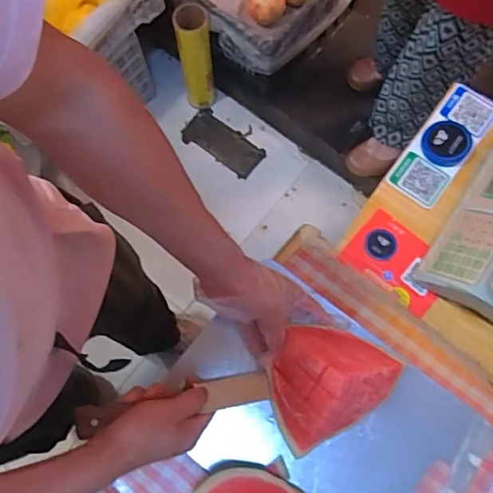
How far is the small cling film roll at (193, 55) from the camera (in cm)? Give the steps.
Edge pixels: (189, 2), (198, 109)
True size: about 30.0 cm
Size in the image = sqrt((198 - 189)^2 + (109 - 2)^2) = 107 px
Focal length: about 530 px
Distance = focal length * true size / size in the image = 530 * 30.0 / 107 = 148.6 cm
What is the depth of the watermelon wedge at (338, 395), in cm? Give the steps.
Edge pixels: (267, 370), (401, 370)
True size: about 14.1 cm
Size in the image = 401 - 267 = 134 px
Distance = focal length * true size / size in the image = 530 * 14.1 / 134 = 55.8 cm
